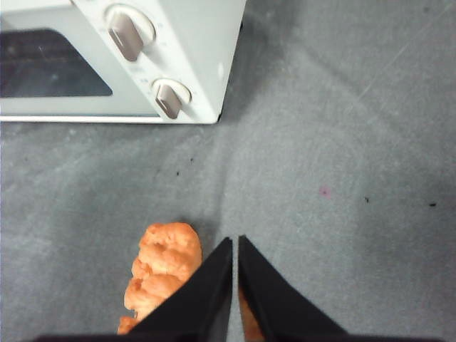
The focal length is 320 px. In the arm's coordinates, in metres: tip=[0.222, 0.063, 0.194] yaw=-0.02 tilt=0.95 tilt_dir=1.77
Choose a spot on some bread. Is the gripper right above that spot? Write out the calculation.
Bread: at (160, 273)
Going straight down, the gripper lands at: (293, 312)
Error right in the image ≈ -0.100 m
Error up in the image ≈ 0.026 m
Image right, in the arm's axes = (cos(yaw), sin(yaw)) = (cos(-0.02), sin(-0.02)) = (1.000, -0.020)
Image up, in the arm's axes = (-sin(yaw), cos(yaw)) = (0.020, 1.000)
Move = error right × image right + error up × image up = -0.100 × (1.000, -0.020) + 0.026 × (0.020, 1.000) = (-0.099, 0.028) m
Goal = tip + move = (0.222, 0.063) + (-0.099, 0.028) = (0.123, 0.091) m
Length of the move = √((-0.099)² + 0.028²) = 0.103 m
Lined up (within 0.02 m)? 0.103 ≥ 0.02, so no
